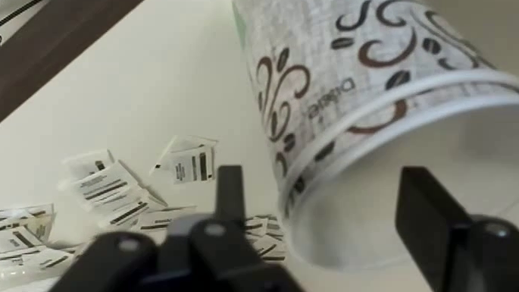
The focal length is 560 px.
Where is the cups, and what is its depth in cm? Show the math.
Position in the image: (353, 36)
Opposite edges: (278, 202), (438, 13)
Apparent span = √((438 - 278)² + (202 - 13)²) = 248 px
Real span ≈ 7.9 cm
Distance from the camera = focal length · real span / apparent span = 560 · 7.9 / 248 = 17.8 cm
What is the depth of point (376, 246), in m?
0.20
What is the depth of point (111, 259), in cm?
11.2
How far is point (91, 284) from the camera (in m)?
0.10
